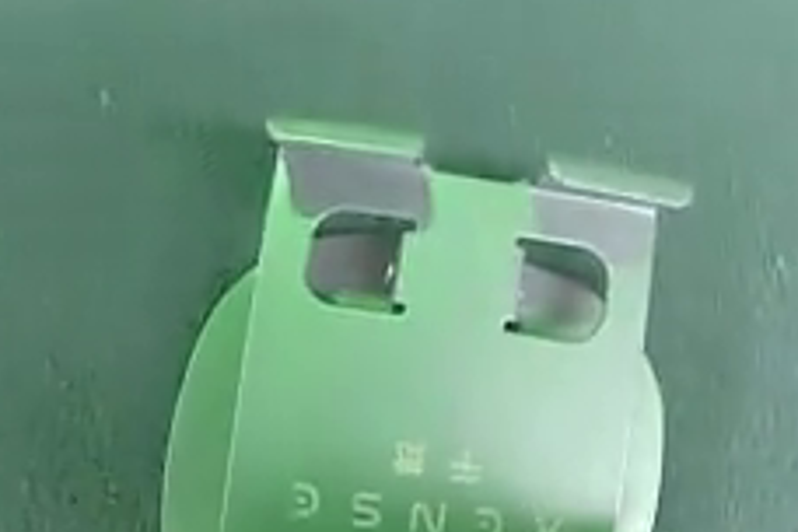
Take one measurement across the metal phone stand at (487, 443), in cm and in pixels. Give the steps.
Actual size ≈ 8.4 cm
Edge pixels: (181, 390), (660, 473)
Size in pixels = √((660 - 181)² + (473 - 390)²) = 486 px
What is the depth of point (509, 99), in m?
0.127
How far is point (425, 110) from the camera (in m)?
0.126
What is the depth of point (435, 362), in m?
0.105
